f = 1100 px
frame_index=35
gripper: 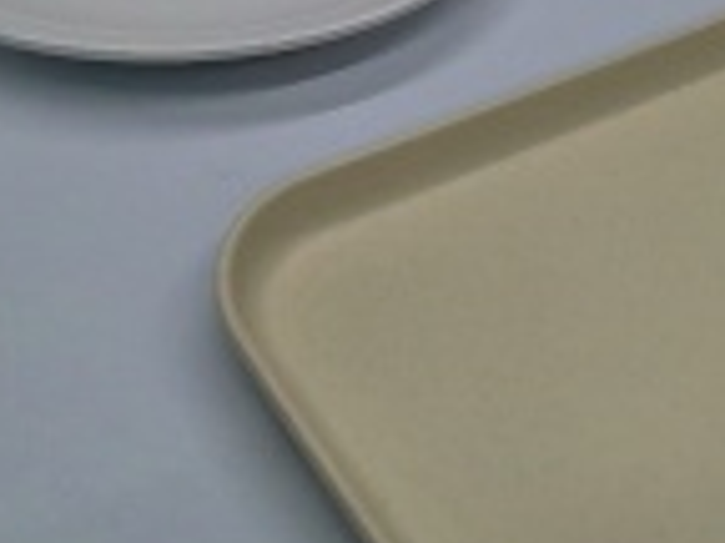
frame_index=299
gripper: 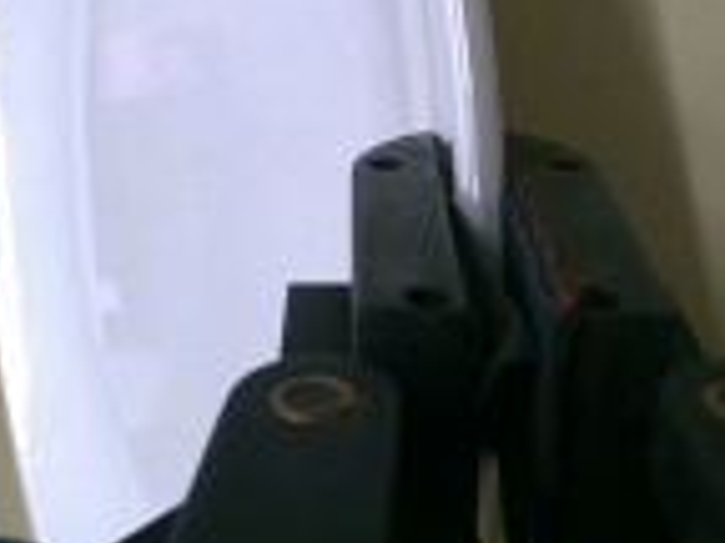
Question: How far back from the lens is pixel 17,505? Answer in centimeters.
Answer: 26.8

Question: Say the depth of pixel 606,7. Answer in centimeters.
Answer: 13.7

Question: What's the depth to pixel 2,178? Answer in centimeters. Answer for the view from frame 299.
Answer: 25.8

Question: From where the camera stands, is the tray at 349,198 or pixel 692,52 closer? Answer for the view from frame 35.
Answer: tray at 349,198

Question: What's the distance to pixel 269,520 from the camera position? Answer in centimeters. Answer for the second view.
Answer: 6.3

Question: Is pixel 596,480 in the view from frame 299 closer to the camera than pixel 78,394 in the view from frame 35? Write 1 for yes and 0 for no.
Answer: 1

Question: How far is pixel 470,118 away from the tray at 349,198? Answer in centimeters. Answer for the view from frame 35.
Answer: 3.6

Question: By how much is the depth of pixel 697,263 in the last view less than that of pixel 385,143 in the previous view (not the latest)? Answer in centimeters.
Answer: 11.5

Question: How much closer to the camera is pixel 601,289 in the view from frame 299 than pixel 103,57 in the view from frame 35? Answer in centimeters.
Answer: 19.2

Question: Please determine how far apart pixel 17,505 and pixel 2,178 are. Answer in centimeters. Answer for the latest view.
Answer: 7.9

